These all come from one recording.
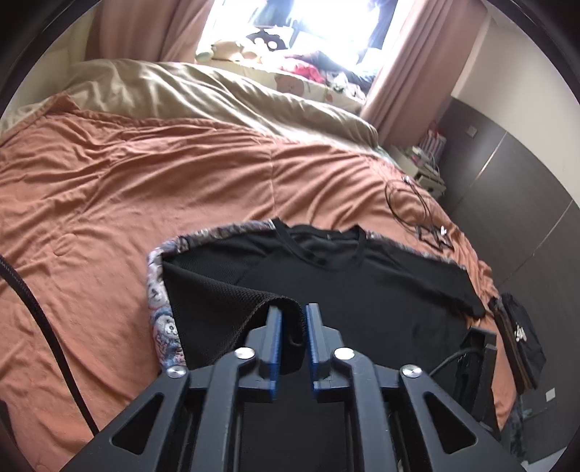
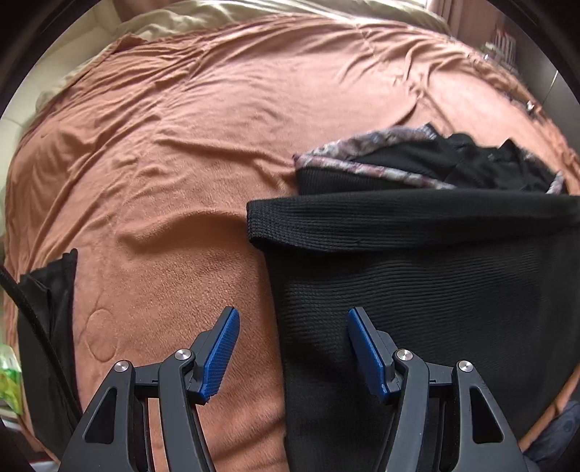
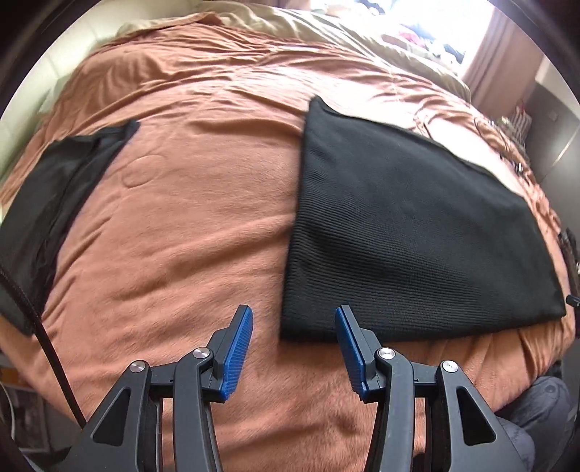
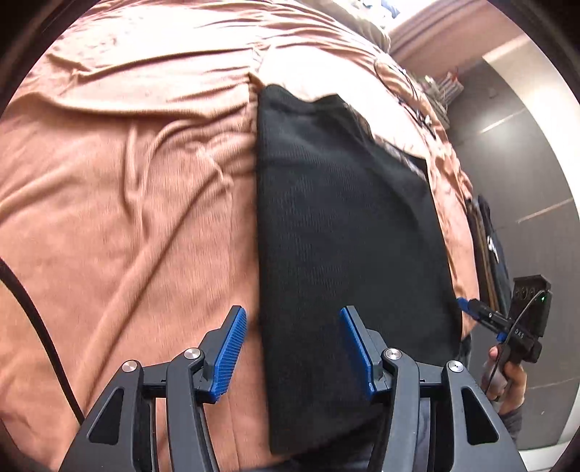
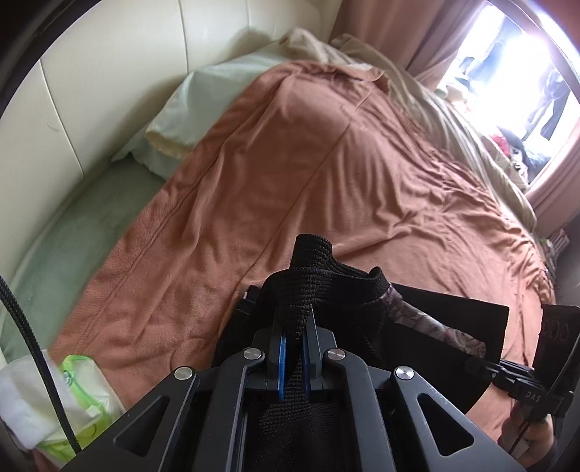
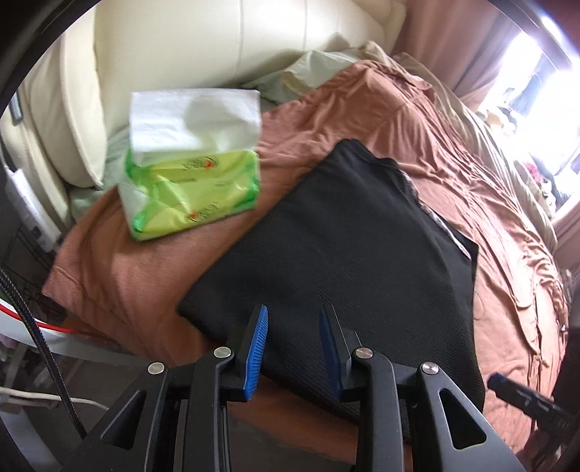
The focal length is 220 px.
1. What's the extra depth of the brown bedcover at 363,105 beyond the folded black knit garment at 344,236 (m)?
0.161 metres
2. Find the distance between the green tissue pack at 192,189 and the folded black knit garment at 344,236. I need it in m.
0.149 metres
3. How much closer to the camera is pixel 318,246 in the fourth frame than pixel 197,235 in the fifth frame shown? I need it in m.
0.064 metres
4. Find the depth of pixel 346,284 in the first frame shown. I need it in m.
0.361 metres
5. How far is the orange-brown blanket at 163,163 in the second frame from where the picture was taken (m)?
0.212 metres
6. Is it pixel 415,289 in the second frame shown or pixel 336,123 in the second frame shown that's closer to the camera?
Pixel 415,289 in the second frame shown
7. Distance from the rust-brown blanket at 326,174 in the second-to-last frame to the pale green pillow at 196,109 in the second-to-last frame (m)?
0.196 metres
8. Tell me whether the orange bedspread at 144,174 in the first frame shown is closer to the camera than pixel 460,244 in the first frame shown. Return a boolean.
True
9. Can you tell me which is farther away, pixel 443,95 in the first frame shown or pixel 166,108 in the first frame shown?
Pixel 443,95 in the first frame shown
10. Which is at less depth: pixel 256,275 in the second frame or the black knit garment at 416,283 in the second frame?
The black knit garment at 416,283 in the second frame
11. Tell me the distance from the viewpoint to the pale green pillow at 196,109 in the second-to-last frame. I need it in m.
0.229 metres
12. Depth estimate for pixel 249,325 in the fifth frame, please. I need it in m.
0.133 metres
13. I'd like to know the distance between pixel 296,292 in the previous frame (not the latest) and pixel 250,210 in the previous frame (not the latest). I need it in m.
0.170 metres
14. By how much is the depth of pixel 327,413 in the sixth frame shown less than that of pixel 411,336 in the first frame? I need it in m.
0.186 metres
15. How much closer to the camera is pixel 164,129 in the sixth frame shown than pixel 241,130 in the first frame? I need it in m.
0.433 metres
